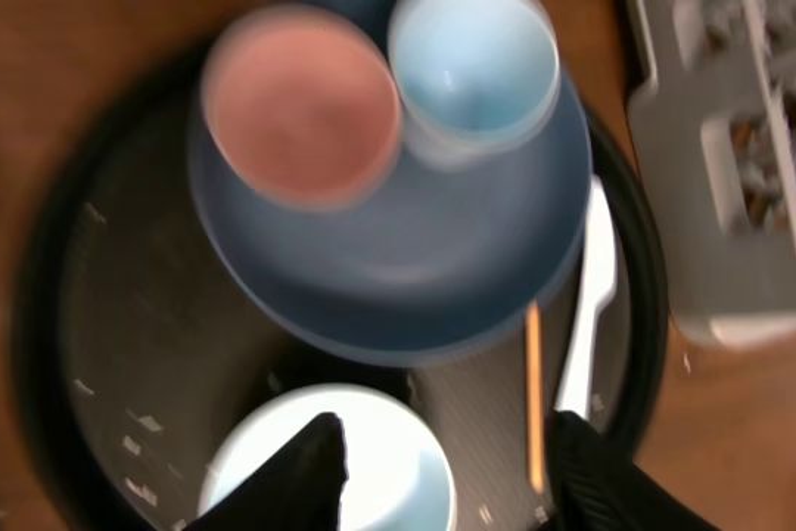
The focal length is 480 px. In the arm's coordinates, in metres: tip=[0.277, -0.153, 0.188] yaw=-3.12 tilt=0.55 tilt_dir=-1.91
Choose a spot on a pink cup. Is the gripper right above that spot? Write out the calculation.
Pink cup: at (301, 108)
Spot straight below the gripper: (383, 349)
Error right in the image ≈ -0.038 m
Error up in the image ≈ 0.104 m
Image right, in the arm's axes = (cos(yaw), sin(yaw)) = (cos(-3.12), sin(-3.12)) = (-1.000, -0.022)
Image up, in the arm's axes = (-sin(yaw), cos(yaw)) = (0.022, -1.000)
Move = error right × image right + error up × image up = -0.038 × (-1.000, -0.022) + 0.104 × (0.022, -1.000) = (0.040, -0.103) m
Target = tip + move = (0.277, -0.153) + (0.040, -0.103) = (0.317, -0.256) m
Length of the move = √(0.040² + (-0.103)²) = 0.110 m
Lined up (within 0.02 m)? 0.110 ≥ 0.02, so no
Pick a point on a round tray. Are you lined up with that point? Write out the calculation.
Round tray: at (151, 354)
Spot straight below the gripper: (383, 349)
Error right in the image ≈ -0.122 m
Error up in the image ≈ -0.007 m
Image right, in the arm's axes = (cos(yaw), sin(yaw)) = (cos(-3.12), sin(-3.12)) = (-1.000, -0.022)
Image up, in the arm's axes = (-sin(yaw), cos(yaw)) = (0.022, -1.000)
Move = error right × image right + error up × image up = -0.122 × (-1.000, -0.022) + (-0.007) × (0.022, -1.000) = (0.122, 0.010) m
Target = tip + move = (0.277, -0.153) + (0.122, 0.010) = (0.399, -0.143) m
Length of the move = √(0.122² + 0.010²) = 0.122 m
Lined up (within 0.02 m)? 0.122 ≥ 0.02, so no
